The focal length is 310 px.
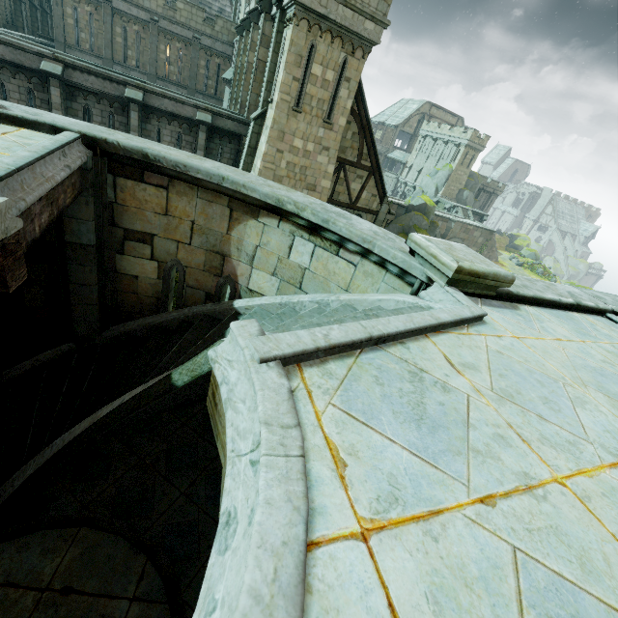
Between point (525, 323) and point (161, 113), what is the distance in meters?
19.3

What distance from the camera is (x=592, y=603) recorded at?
44.6 inches

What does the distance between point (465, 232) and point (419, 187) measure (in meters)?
13.8

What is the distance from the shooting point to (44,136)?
3842mm

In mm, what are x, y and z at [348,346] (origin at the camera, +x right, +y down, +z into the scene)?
(246, 234, 1947)

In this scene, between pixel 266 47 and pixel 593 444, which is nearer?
pixel 593 444

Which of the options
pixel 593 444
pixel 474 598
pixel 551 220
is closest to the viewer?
pixel 474 598

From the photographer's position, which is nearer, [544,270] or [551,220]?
[544,270]

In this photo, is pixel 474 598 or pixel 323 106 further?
pixel 323 106

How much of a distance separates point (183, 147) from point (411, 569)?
20454 mm

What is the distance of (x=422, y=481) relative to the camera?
1.34 meters

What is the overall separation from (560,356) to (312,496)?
306 centimetres

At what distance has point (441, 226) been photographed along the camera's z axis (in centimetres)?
4519

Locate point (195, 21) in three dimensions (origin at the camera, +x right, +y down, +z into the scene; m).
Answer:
(-9.37, -23.72, 25.52)

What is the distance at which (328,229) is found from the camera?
439cm

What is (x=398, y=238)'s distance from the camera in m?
4.53

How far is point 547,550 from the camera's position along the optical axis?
1.25 m

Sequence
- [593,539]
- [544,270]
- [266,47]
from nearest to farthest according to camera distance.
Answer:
[593,539], [266,47], [544,270]

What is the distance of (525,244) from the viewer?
64.1m

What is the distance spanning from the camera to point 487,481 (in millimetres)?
1451

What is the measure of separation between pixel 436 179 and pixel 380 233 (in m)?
58.3

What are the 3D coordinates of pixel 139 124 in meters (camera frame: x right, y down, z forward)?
(-8.66, -9.44, 15.78)

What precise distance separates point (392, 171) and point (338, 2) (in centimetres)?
5846
